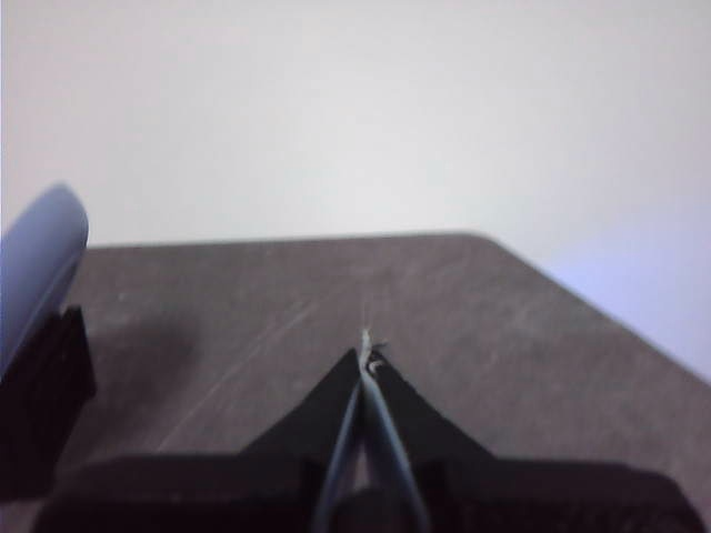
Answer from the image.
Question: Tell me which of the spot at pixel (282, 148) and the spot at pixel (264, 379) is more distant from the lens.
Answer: The spot at pixel (282, 148)

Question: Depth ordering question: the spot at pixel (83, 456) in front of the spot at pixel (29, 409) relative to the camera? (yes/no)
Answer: No

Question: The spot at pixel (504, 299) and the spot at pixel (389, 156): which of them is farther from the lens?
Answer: The spot at pixel (389, 156)

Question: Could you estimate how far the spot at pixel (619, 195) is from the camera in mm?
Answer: 821 millimeters

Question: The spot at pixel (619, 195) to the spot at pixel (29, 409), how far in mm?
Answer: 831 millimeters

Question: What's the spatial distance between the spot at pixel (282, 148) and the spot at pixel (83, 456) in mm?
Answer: 504 millimeters

